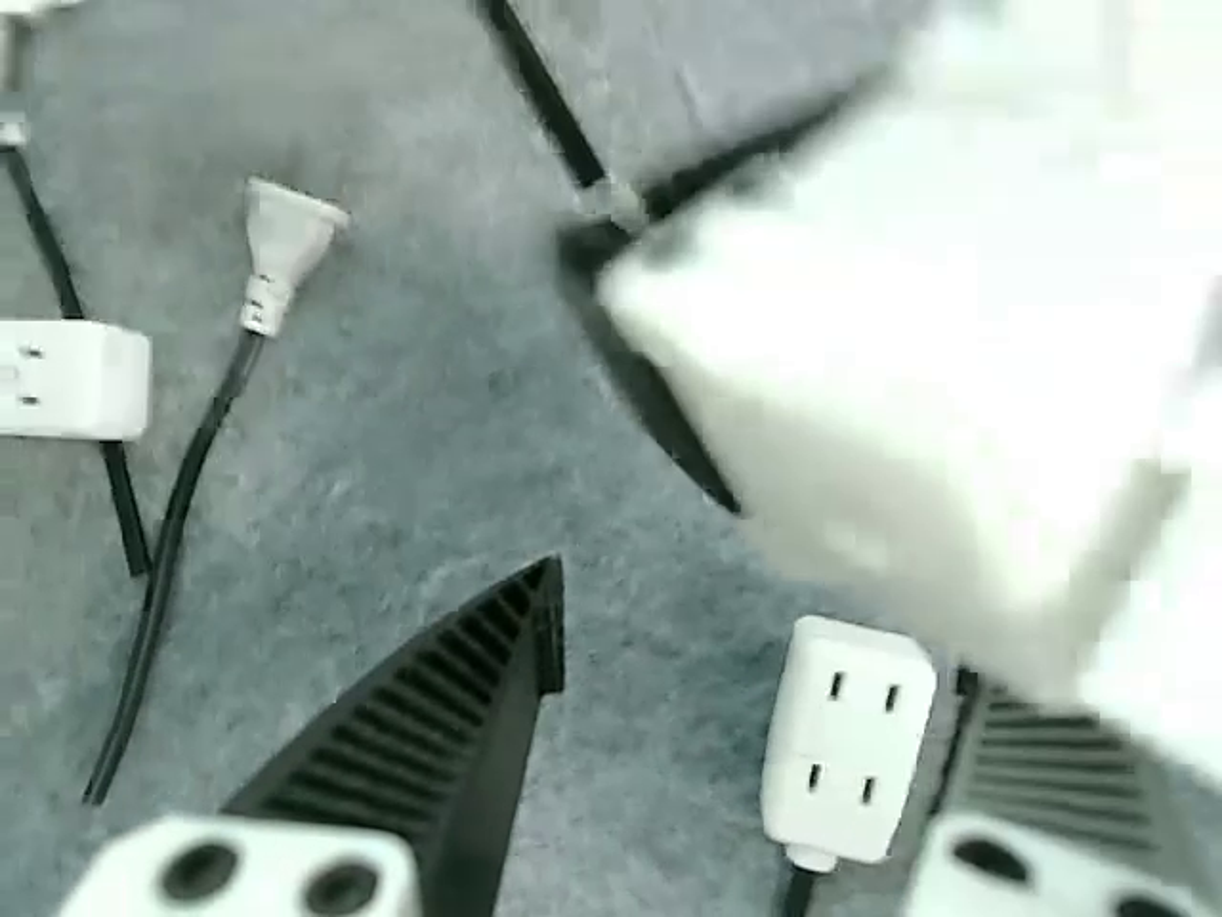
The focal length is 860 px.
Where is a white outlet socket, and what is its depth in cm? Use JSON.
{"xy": [846, 736], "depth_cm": 18.3}
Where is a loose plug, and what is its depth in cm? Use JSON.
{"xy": [287, 239], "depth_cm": 22.1}
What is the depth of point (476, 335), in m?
0.221
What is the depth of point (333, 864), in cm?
7.2
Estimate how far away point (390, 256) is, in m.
0.226
